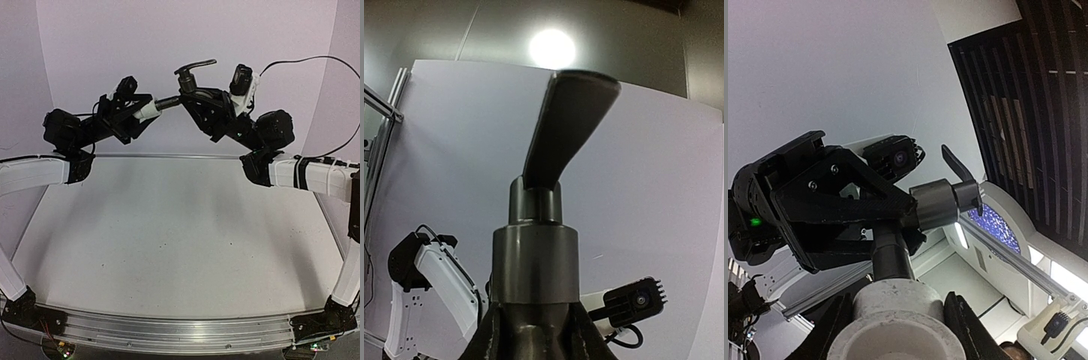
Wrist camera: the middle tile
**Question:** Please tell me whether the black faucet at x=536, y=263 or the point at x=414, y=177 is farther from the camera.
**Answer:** the point at x=414, y=177

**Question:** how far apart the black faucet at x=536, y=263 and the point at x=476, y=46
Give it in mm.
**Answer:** 1287 mm

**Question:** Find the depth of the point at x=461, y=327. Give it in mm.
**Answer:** 311 mm

